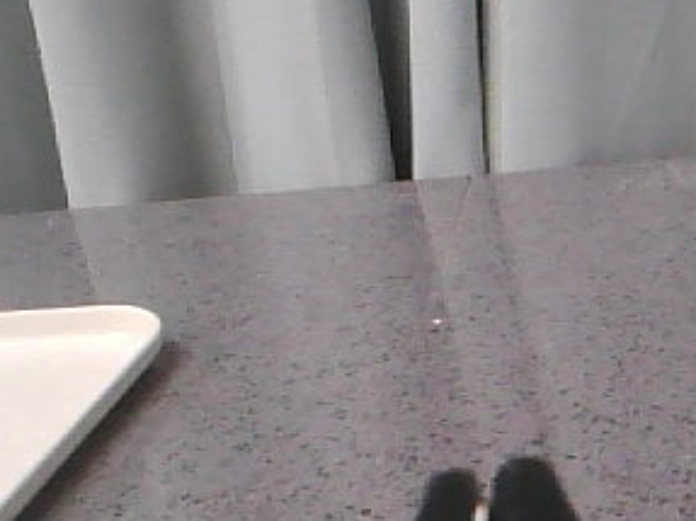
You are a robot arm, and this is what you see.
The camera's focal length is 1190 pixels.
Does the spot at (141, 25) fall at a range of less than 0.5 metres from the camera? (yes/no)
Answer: no
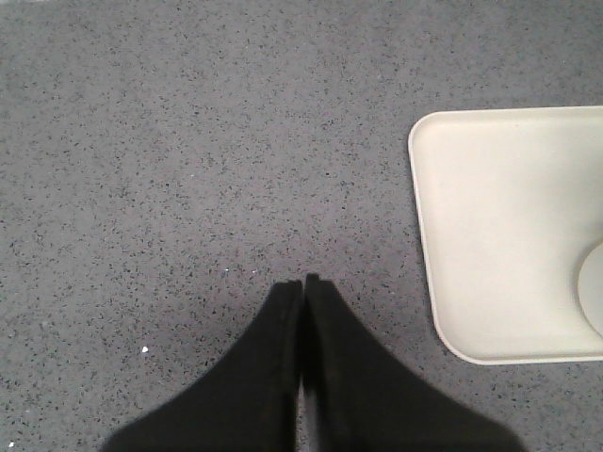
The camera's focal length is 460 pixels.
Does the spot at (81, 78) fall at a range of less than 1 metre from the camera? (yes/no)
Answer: yes
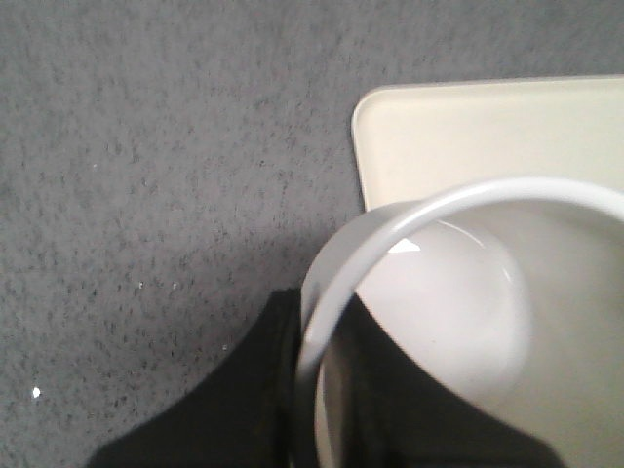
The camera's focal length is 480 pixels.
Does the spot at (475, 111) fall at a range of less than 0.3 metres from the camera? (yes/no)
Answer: no
